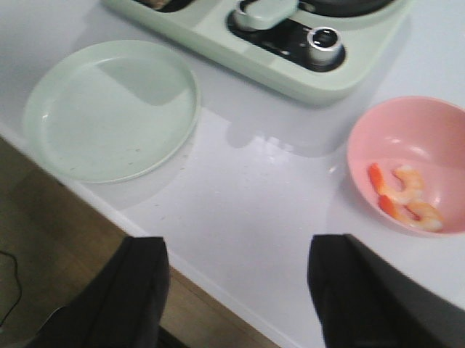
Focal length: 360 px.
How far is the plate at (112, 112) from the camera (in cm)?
37.4
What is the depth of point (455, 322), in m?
0.07
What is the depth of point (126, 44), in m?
0.42
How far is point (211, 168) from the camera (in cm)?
37.1
